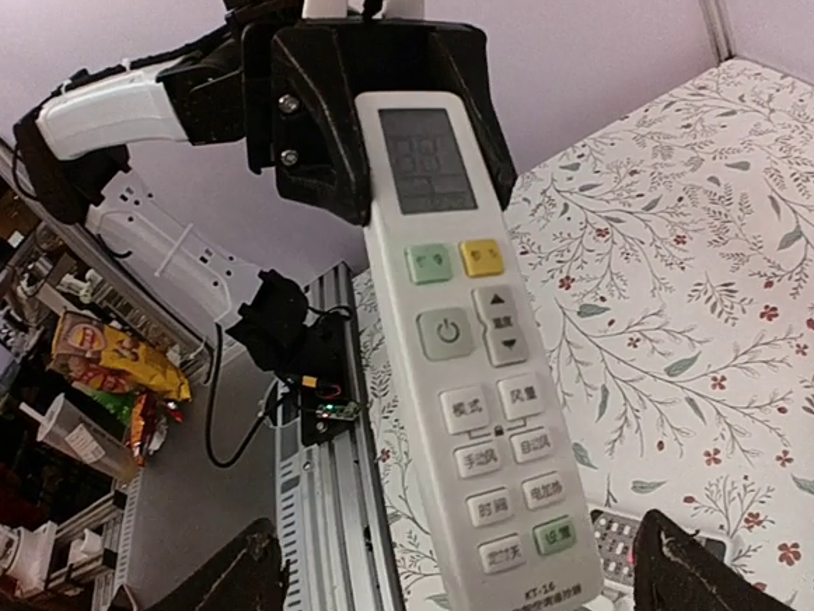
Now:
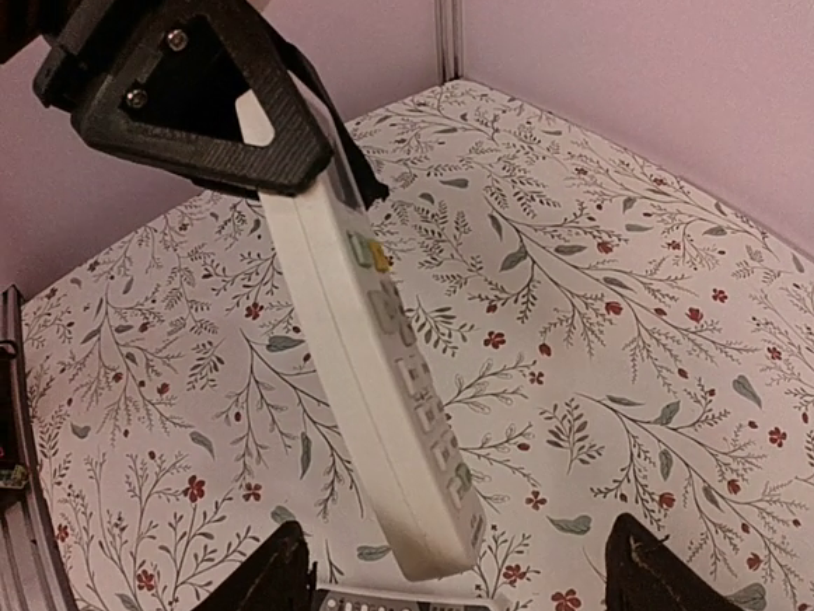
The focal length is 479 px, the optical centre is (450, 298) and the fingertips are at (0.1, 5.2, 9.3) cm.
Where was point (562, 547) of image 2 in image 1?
[798, 503]
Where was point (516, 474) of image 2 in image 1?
[772, 433]
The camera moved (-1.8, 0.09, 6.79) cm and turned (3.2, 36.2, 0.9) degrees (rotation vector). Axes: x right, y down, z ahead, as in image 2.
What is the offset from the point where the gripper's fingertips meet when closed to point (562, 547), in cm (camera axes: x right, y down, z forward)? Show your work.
Same point in image 1: (798, 503)
Lens distortion: too large to triangulate
Depth ≈ 25.9 cm
Right of the camera ≈ 6.8 cm
Down from the camera ≈ 15.1 cm
From the fingertips = (right, down, depth) − fingertips = (6.8, 15.1, 25.9) − (0.1, 5.2, 9.3) = (6.7, 9.9, 16.6) cm
Would the fingertips close on that exact spot? no
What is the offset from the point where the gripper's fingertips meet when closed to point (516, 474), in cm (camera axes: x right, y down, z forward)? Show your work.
Same point in image 1: (772, 433)
Lens distortion: too large to triangulate
Depth ≈ 29.3 cm
Right of the camera ≈ 4.3 cm
Down from the camera ≈ 11.3 cm
From the fingertips = (right, down, depth) − fingertips = (4.3, 11.3, 29.3) − (0.1, 5.2, 9.3) = (4.2, 6.1, 20.0) cm
Would the fingertips close on that exact spot? no
